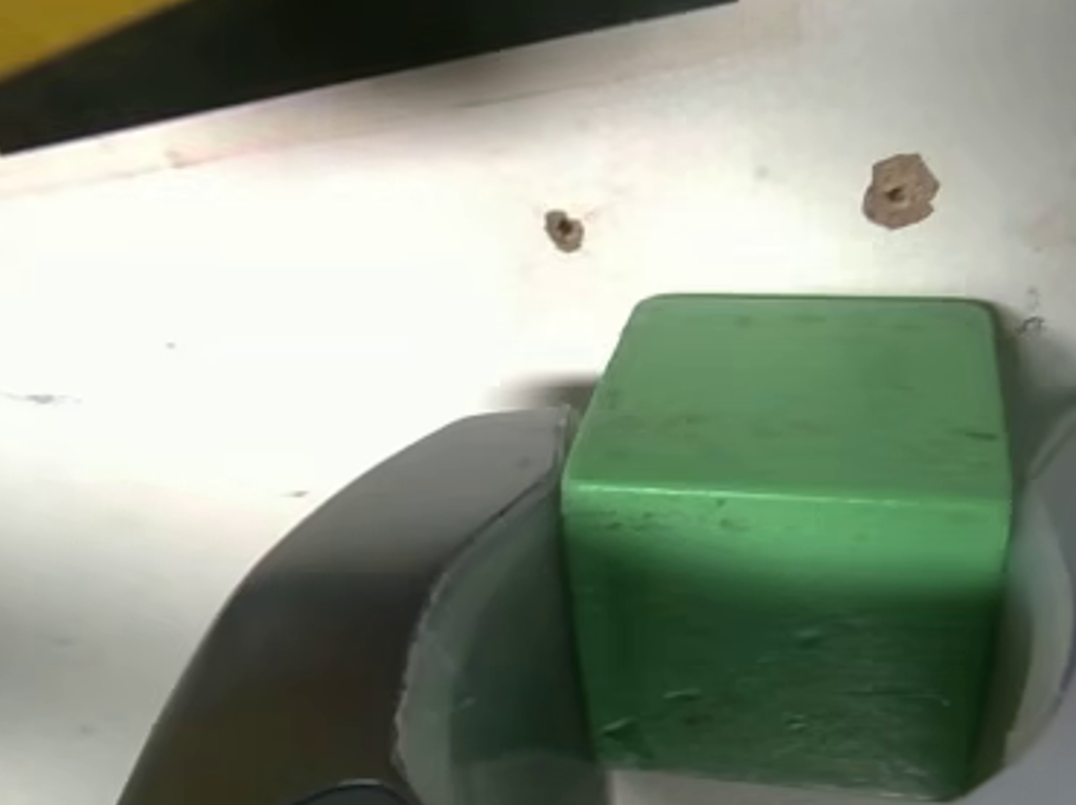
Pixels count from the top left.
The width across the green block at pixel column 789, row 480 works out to 1.5 inches.
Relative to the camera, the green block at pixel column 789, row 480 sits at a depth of 4.0 inches.
